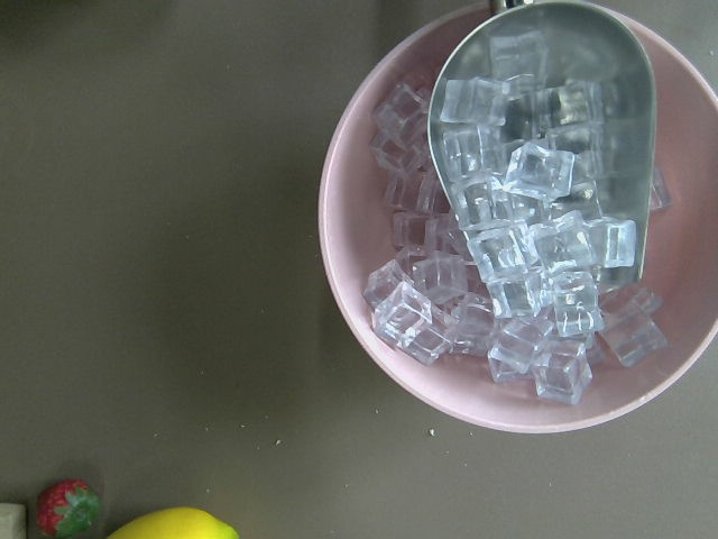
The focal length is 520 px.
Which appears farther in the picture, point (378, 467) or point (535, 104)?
point (378, 467)

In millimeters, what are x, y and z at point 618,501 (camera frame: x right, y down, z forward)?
(171, 155, 343)

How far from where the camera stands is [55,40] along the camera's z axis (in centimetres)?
32.8

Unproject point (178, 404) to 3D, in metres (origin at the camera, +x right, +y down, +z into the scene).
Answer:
(-0.117, 0.088, 0.334)

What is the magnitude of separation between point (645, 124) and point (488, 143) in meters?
0.069

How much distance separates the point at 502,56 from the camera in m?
0.245

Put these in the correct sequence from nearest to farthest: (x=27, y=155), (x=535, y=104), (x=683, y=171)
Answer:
(x=535, y=104) → (x=683, y=171) → (x=27, y=155)

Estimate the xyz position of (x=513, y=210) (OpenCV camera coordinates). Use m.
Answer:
(0.074, -0.028, 0.250)

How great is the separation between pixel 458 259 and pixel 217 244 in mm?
154

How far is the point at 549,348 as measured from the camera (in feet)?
0.852

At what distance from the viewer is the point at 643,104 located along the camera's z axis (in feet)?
0.759

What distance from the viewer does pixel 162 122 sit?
33.1 centimetres

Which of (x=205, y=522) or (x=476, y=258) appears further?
(x=205, y=522)

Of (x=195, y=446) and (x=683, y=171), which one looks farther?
(x=195, y=446)

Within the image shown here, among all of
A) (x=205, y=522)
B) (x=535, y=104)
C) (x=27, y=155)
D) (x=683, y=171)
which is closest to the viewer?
(x=535, y=104)

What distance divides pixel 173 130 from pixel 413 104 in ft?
0.522

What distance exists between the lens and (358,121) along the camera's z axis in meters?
0.252

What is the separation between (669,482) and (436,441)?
0.519 ft

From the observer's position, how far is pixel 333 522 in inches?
13.33

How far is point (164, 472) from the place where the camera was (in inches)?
13.17

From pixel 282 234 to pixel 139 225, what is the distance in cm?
9.1

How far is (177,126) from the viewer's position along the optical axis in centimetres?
33.1

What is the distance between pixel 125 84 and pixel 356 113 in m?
0.177
